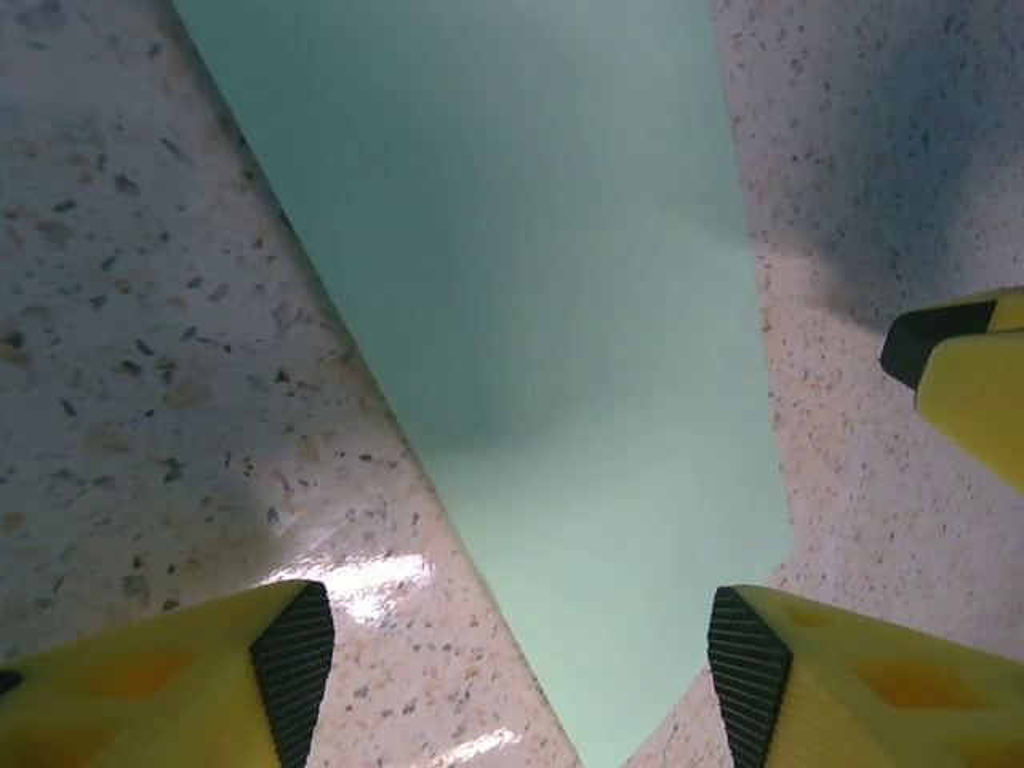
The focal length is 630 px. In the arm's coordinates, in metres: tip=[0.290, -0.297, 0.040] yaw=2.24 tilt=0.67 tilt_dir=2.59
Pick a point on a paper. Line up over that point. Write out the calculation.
Paper: pixel (528, 288)
Where the gripper would land: (424, 532)
Error right in the image ≈ 0.023 m
Error up in the image ≈ 0.044 m
Image right, in the arm's axes = (cos(yaw), sin(yaw)) = (cos(2.24), sin(2.24)) = (-0.620, 0.784)
Image up, in the arm's axes = (-sin(yaw), cos(yaw)) = (-0.784, -0.620)
Move = error right × image right + error up × image up = 0.023 × (-0.620, 0.784) + 0.044 × (-0.784, -0.620) = (-0.049, -0.009) m
New position = tip + move = (0.290, -0.297) + (-0.049, -0.009) = (0.241, -0.306) m
Distance to move = √((-0.049)² + (-0.009)²) = 0.050 m
Lined up already (within 0.02 m)? 0.050 ≥ 0.02, so no
